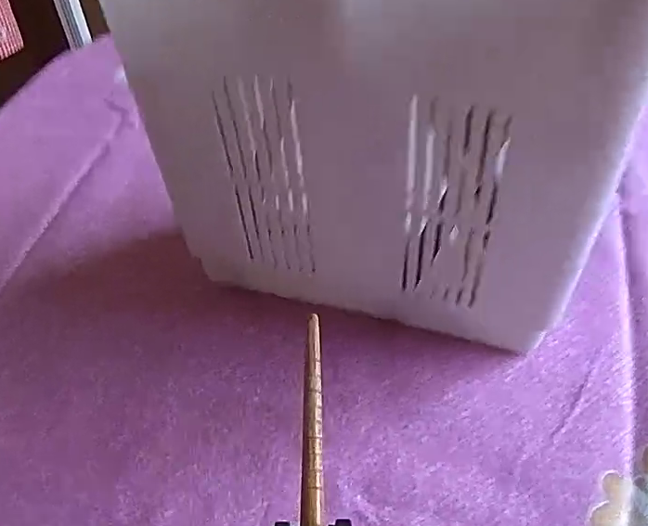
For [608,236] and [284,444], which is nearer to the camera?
[284,444]

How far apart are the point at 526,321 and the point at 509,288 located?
0.018 m

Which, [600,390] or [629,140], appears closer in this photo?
[629,140]

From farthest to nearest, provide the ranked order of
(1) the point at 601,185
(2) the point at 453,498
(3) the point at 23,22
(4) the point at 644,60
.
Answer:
1. (3) the point at 23,22
2. (2) the point at 453,498
3. (1) the point at 601,185
4. (4) the point at 644,60

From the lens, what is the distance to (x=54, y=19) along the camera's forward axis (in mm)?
1018

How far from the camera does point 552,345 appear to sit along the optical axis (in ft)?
0.640

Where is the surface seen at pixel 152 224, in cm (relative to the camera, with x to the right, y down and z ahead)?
(-7.6, -1.9, 25.0)

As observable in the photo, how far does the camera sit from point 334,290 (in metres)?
0.200

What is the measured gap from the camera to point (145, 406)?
187 millimetres

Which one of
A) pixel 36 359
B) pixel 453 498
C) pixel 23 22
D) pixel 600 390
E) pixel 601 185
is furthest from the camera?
pixel 23 22

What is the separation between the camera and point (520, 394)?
182 mm

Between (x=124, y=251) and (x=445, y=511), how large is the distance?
0.170 metres

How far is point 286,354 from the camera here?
0.651ft

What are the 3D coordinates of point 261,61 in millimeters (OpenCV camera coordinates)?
(-15, -51, 136)

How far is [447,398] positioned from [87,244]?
17.0 cm

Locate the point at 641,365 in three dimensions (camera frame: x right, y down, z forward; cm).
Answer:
(11.9, 3.2, 18.7)

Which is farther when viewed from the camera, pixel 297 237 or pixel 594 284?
pixel 594 284

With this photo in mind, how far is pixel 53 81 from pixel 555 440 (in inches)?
15.44

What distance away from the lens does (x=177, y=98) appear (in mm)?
154

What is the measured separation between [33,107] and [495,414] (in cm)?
34.8

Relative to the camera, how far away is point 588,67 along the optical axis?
0.353 feet

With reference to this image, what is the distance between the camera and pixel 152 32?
5.41 inches

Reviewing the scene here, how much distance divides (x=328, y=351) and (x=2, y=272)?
0.532 feet
